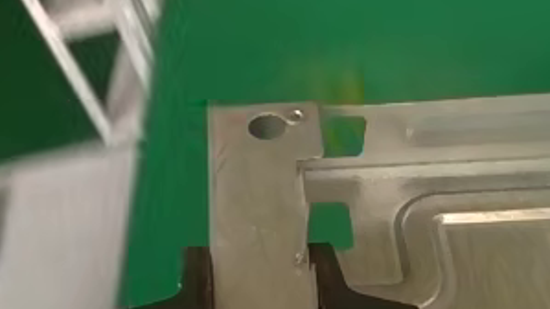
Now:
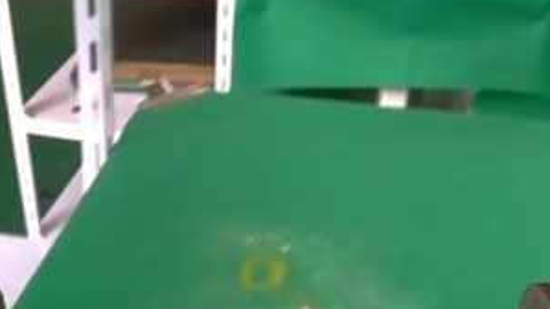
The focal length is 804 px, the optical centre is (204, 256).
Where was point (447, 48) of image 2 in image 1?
out of view
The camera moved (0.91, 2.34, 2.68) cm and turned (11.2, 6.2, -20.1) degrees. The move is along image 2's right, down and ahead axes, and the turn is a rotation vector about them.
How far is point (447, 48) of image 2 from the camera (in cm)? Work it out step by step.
In image 1: out of view, so can't triangulate
Depth by eye ≈ 139.5 cm
